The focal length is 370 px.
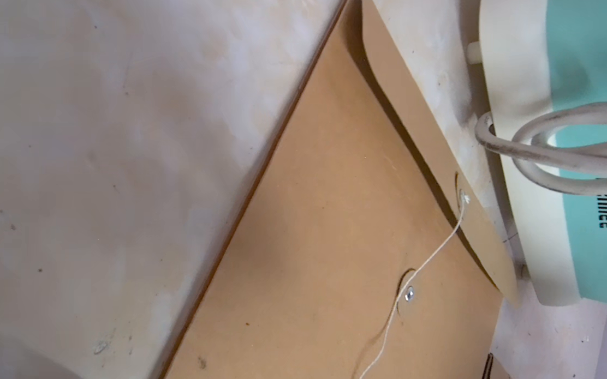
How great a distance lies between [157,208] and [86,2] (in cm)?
4.6

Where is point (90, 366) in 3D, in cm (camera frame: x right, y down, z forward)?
(-5.2, 4.1, 7.9)

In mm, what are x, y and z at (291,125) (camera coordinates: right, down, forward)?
(-5, -20, 125)

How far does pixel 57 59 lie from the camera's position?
73 mm

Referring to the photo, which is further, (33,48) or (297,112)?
(297,112)

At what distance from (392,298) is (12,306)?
15.5 cm

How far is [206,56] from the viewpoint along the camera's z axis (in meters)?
0.10

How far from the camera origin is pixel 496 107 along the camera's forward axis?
0.24 meters

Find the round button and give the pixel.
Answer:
[409,295]

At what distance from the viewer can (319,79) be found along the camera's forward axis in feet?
0.44

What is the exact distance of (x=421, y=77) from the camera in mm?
187

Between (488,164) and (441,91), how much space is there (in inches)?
3.05

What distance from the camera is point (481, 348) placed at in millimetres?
273

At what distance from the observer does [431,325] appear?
21.3 centimetres

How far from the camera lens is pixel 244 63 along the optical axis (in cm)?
11.1

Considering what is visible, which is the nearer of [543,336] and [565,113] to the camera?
[565,113]

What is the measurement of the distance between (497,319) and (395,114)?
0.647ft
